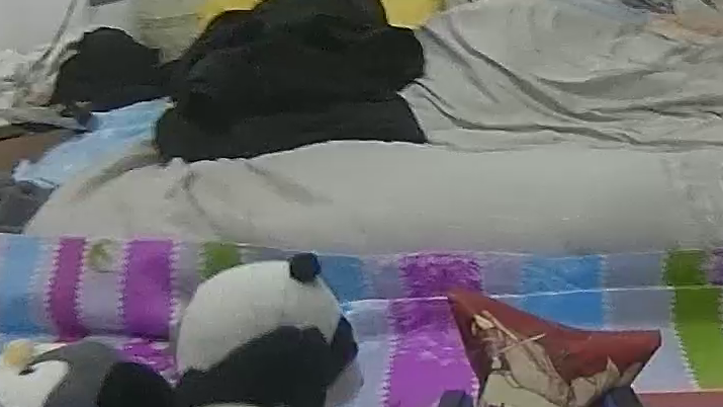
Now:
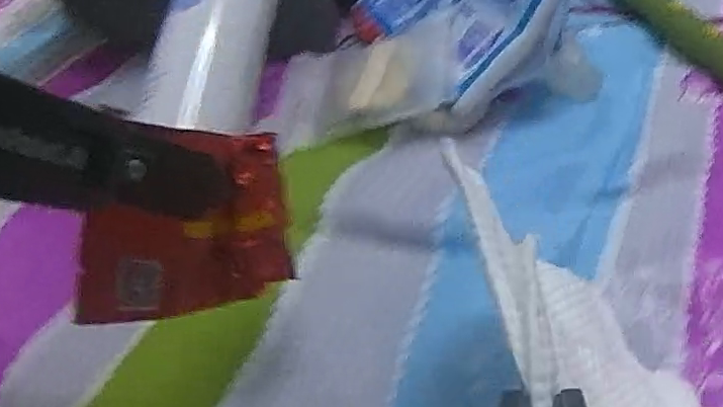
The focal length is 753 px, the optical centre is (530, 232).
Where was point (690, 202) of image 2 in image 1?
out of view
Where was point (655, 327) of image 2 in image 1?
out of view
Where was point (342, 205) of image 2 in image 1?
out of view
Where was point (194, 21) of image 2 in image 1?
out of view
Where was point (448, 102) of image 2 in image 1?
out of view
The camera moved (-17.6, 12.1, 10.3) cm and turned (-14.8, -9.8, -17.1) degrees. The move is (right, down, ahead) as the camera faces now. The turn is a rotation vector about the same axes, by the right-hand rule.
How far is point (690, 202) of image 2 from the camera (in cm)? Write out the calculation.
In image 1: out of view, so can't triangulate
Depth by eye ≈ 37.2 cm
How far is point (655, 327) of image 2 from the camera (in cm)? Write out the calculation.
In image 1: out of view, so can't triangulate
Depth by eye ≈ 30.0 cm
